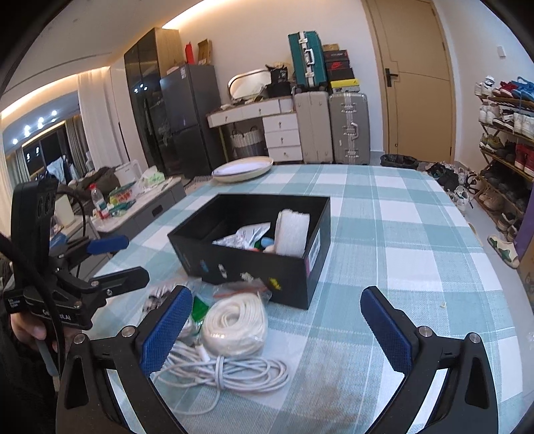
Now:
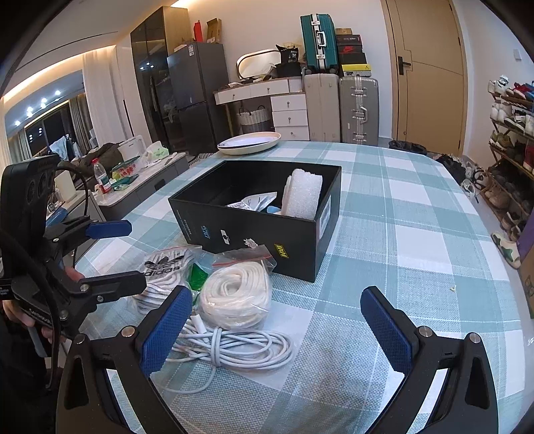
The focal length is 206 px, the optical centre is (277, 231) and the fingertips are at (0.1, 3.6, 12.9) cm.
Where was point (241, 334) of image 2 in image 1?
[242, 360]
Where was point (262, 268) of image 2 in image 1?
[258, 300]
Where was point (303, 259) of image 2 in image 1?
[296, 290]
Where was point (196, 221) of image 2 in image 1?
[194, 256]
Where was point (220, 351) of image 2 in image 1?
[224, 376]
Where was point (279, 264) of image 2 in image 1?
[274, 294]
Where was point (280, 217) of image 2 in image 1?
[272, 255]
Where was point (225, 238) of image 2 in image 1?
[223, 272]
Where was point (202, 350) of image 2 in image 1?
[206, 376]
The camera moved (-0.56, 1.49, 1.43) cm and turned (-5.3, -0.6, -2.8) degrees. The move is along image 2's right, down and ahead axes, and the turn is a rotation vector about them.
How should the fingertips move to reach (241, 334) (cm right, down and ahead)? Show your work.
In image 1: (242, 360)
Lens distortion: too large to triangulate
Estimated depth ≈ 15.0 cm
Right of the camera ≈ -2.8 cm
Down from the camera ≈ 8.4 cm
From the fingertips = (right, down, depth) - fingertips = (-2.8, 8.4, 15.0) - (0.1, 3.6, 12.9) = (-2.9, 4.8, 2.1) cm
Between the fingers? no
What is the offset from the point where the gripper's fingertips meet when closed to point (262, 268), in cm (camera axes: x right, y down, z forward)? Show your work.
In image 1: (258, 300)
Lens distortion: too large to triangulate
Estimated depth ≈ 18.7 cm
Right of the camera = (x - centre x) · depth / focal length = (262 - 277) · 18.7 / 206 = -1.4 cm
Down from the camera = (y - centre y) · depth / focal length = (268 - 231) · 18.7 / 206 = 3.4 cm
From the fingertips = (right, down, depth) - fingertips = (-1.4, 3.4, 18.7) - (0.1, 3.6, 12.9) = (-1.5, -0.2, 5.8) cm
Between the fingers? no
